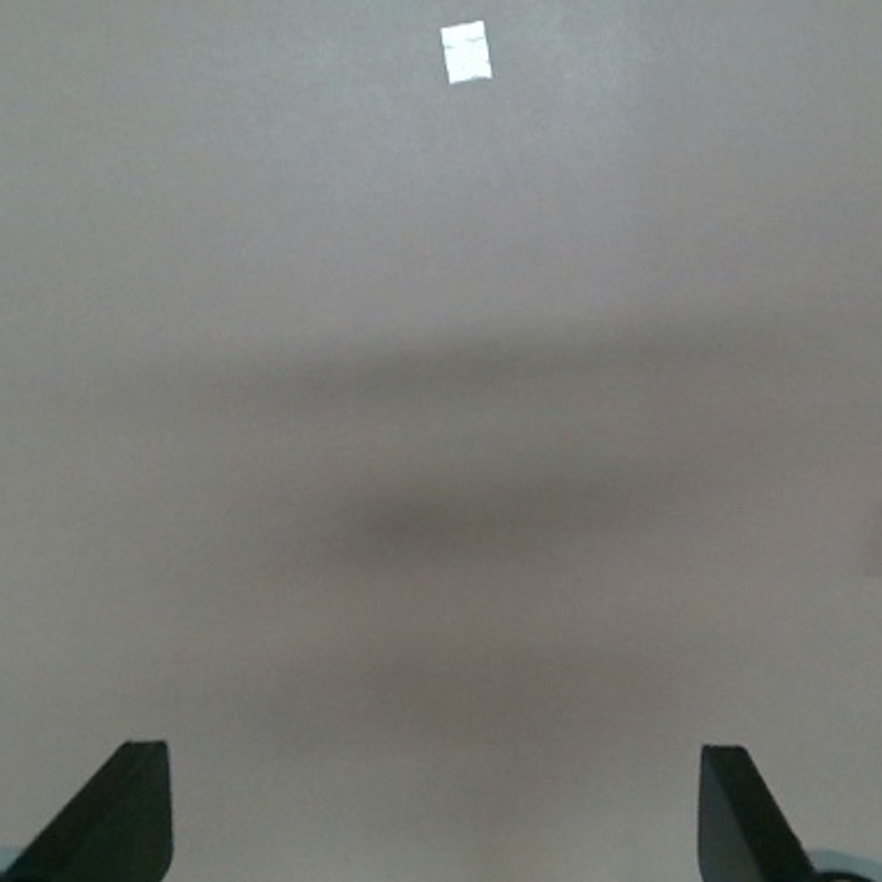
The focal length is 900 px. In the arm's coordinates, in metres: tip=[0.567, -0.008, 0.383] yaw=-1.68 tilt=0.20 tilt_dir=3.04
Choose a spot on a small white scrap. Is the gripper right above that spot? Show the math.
Small white scrap: pixel (466, 42)
Where the gripper would land: (474, 343)
Offset right in the picture ≈ 0.000 m
Offset up in the picture ≈ 0.168 m
Picture right, in the arm's axes = (cos(yaw), sin(yaw)) = (cos(-1.68), sin(-1.68)) = (-0.109, -0.994)
Picture up, in the arm's axes = (-sin(yaw), cos(yaw)) = (0.994, -0.109)
Move = offset right × picture right + offset up × picture up = 0.000 × (-0.109, -0.994) + 0.168 × (0.994, -0.109) = (0.167, -0.018) m
Goal = tip + move = (0.567, -0.008) + (0.167, -0.018) = (0.734, -0.026) m
Length of the move = √(0.167² + (-0.018)²) = 0.168 m
Lined up (within 0.02 m)? 0.168 ≥ 0.02, so no
